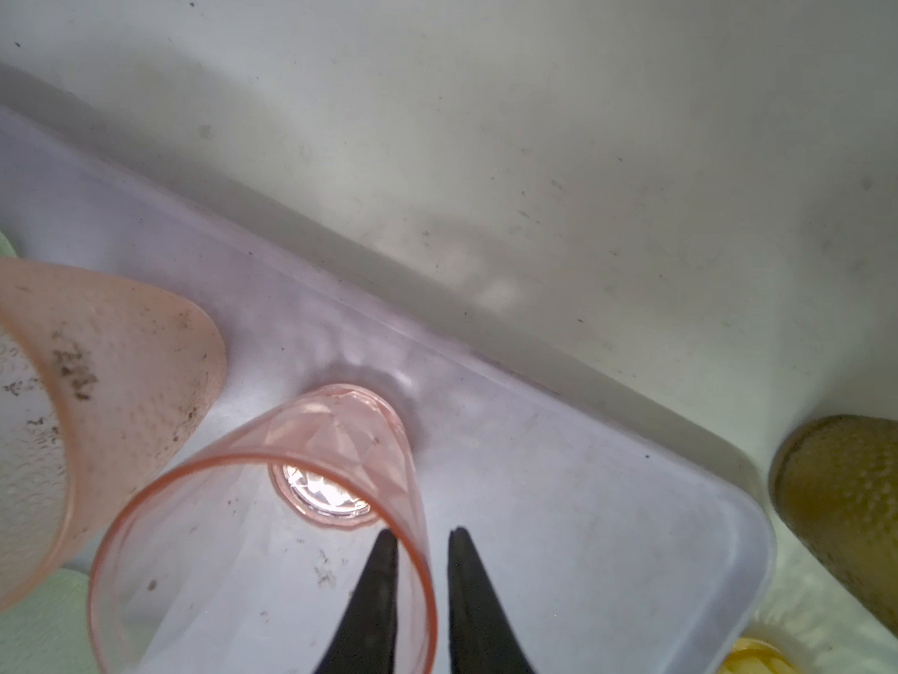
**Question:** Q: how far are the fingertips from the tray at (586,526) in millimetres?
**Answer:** 98 mm

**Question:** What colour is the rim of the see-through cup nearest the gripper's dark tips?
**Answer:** pinkish orange

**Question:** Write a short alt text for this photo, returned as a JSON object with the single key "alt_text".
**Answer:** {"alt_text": "Close-up from above of a clear pink cup and other cups by a pale lilac tray, with dark gripper tips at the bottom edge."}

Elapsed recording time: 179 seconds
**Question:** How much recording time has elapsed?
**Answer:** The elapsed recording time is 179 seconds.

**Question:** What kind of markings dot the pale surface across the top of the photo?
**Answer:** small dark specks

